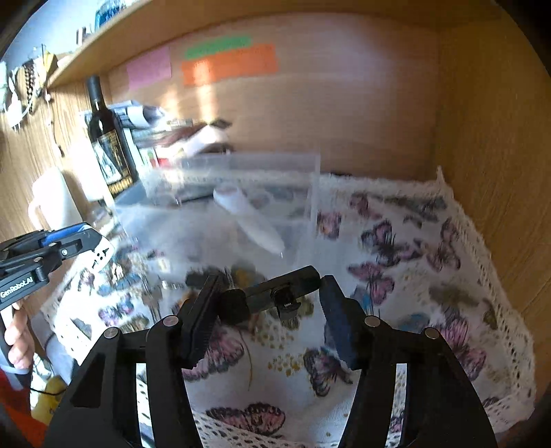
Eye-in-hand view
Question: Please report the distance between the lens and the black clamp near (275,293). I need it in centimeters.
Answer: 11.2 centimeters or so.

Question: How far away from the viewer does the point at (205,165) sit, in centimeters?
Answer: Somewhere near 35.7 centimeters.

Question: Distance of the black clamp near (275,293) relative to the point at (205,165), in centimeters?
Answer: Straight line: 30.9 centimeters.

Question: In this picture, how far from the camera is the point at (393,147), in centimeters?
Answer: Maybe 34.7 centimeters.

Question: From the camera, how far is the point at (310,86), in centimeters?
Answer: The camera is 32.1 centimeters from the point at (310,86).

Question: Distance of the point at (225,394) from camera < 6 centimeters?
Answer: no

